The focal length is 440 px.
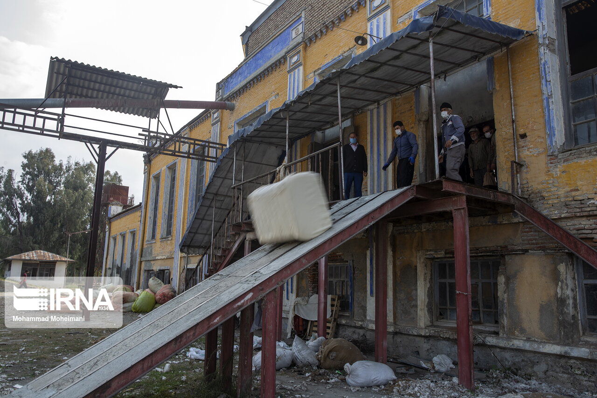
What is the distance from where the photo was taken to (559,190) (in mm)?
6008

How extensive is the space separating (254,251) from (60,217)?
38651mm

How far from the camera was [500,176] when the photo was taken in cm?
677

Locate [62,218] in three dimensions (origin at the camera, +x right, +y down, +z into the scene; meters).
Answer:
(-21.11, 1.75, 38.97)

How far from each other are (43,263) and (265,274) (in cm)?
3988

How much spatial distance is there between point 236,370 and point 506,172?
16.9 ft

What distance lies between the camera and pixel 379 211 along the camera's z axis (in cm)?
536

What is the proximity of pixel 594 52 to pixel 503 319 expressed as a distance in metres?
5.90

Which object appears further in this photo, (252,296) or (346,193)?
(346,193)

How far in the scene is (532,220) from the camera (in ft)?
19.4

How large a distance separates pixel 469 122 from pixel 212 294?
20.6 ft

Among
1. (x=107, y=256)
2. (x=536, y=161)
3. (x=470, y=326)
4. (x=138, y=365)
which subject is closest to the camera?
(x=138, y=365)

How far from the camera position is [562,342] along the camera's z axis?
5691mm

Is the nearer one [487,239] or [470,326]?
[470,326]

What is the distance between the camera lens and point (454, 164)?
6301 mm

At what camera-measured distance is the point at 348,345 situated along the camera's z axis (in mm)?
6785

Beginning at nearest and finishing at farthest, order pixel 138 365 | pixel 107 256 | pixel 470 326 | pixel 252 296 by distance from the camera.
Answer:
1. pixel 138 365
2. pixel 252 296
3. pixel 470 326
4. pixel 107 256

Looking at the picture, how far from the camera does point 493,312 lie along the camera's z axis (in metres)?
6.88

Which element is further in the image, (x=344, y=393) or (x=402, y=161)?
(x=402, y=161)

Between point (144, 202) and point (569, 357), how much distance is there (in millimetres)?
18876

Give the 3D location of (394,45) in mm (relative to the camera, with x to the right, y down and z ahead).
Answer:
(1395, -2222, 6316)

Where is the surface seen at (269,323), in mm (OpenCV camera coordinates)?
(-278, 1206, 4223)

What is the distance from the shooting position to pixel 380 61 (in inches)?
273
